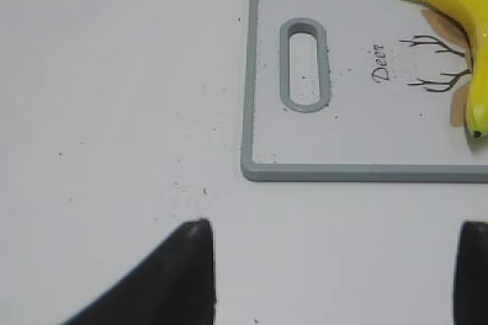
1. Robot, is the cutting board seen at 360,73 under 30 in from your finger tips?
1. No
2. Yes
2
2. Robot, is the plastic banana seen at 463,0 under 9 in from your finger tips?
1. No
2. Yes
1
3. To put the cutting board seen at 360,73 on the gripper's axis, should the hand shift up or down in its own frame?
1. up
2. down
2
